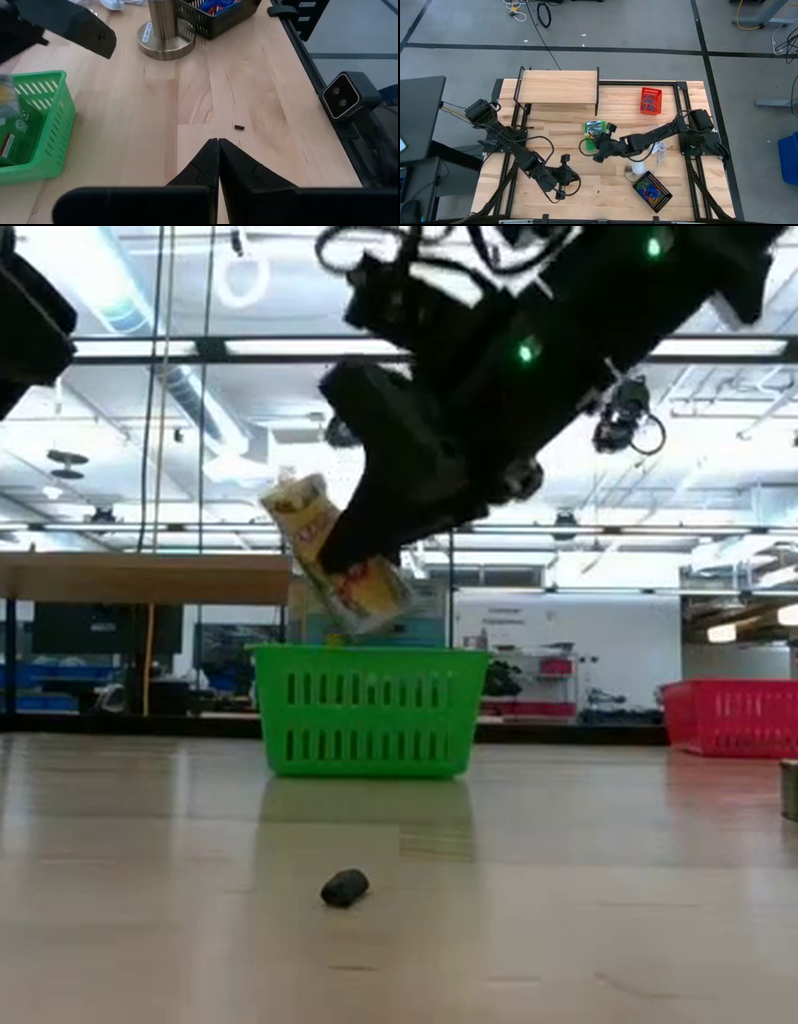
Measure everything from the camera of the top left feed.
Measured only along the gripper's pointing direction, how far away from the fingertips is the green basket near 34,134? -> Approx. 0.116 m
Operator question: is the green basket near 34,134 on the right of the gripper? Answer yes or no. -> No
